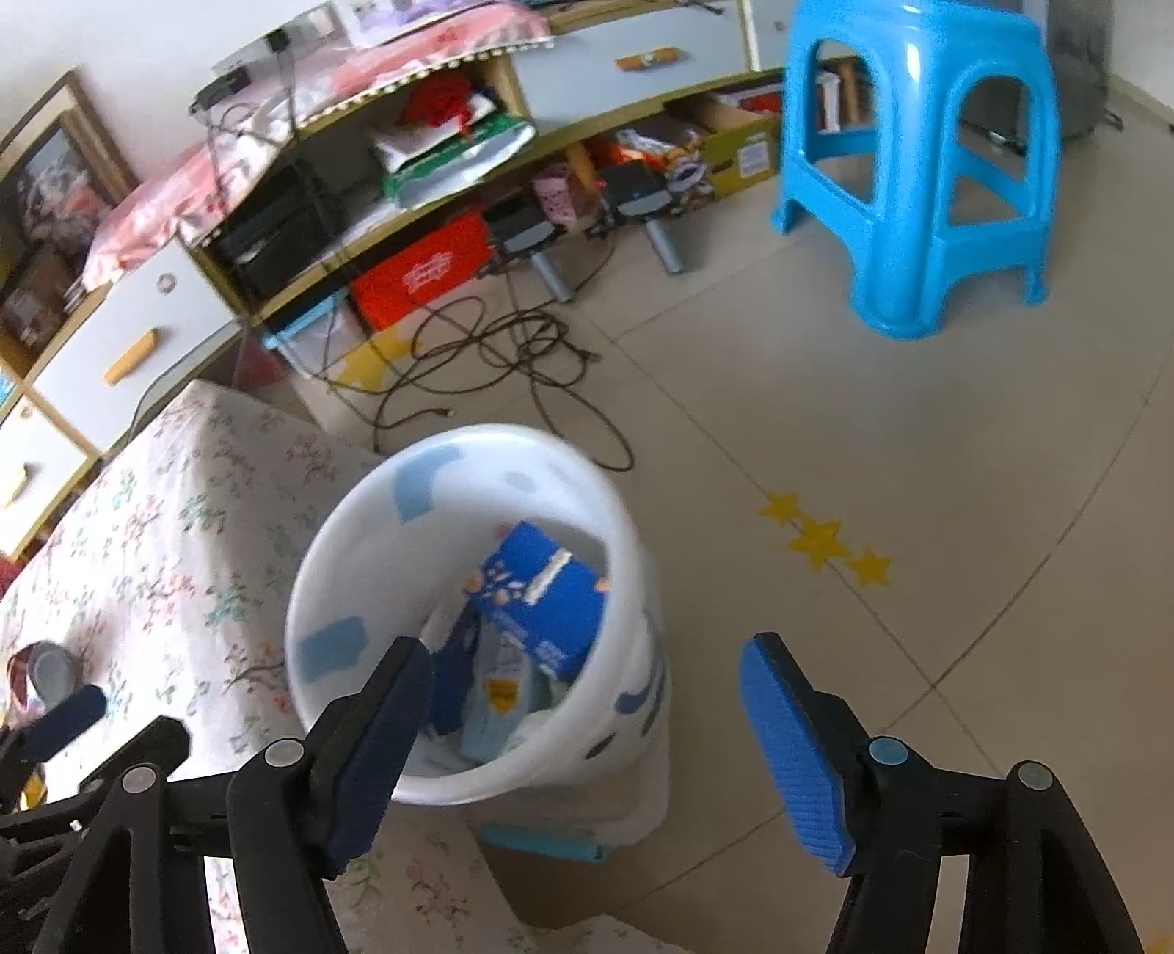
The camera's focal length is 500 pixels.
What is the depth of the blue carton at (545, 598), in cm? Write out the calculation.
Real size ≈ 5.8 cm
Edges: (515, 638), (576, 558)
Size in pixels = √((576 − 515)² + (638 − 558)²) = 101 px
Depth = focal length × real size ÷ size in pixels = 500 × 5.8 ÷ 101 = 28.7 cm
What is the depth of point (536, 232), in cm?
70.2
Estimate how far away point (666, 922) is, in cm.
32.8
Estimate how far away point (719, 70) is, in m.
0.636
